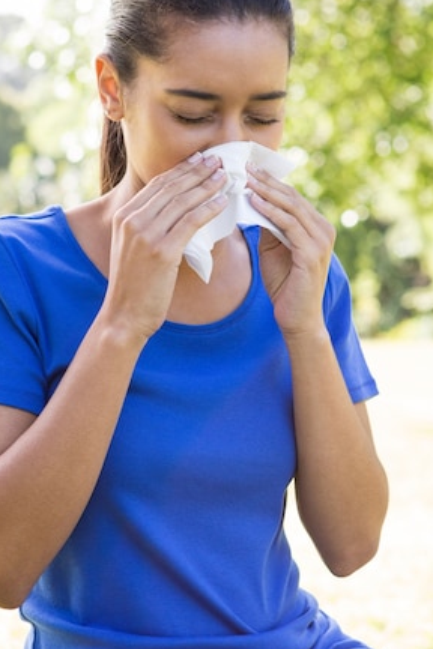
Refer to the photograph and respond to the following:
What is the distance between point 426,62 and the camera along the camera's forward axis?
9.83 metres

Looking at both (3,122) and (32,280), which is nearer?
(32,280)

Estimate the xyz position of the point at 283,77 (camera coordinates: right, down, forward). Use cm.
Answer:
(11, -41, 234)

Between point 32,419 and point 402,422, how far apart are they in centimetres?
1145

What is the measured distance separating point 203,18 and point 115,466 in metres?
0.74

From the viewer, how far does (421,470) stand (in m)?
10.4

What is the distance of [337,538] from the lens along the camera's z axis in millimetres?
2477

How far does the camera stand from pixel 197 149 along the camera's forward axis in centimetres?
230

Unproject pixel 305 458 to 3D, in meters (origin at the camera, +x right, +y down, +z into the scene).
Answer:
(0.15, 0.23, 2.40)

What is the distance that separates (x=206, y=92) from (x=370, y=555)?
2.91 feet

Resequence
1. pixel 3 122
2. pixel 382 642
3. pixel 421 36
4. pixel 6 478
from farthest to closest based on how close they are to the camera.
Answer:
pixel 3 122 > pixel 421 36 > pixel 382 642 > pixel 6 478

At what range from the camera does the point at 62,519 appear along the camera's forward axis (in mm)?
2120

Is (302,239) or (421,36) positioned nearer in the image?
(302,239)

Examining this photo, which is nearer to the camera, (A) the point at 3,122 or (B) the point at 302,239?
(B) the point at 302,239

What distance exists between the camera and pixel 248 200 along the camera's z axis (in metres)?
2.33

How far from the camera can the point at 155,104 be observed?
2319mm

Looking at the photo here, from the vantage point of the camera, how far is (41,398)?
7.35 ft

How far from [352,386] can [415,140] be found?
8.59 meters

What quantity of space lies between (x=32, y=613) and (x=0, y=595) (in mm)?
167

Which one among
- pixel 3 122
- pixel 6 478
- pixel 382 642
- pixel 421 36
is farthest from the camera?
pixel 3 122

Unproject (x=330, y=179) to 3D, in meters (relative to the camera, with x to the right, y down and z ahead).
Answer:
(0.81, -1.03, 9.96)

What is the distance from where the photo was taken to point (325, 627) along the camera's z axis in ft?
8.05

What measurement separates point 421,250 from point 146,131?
18.4 m
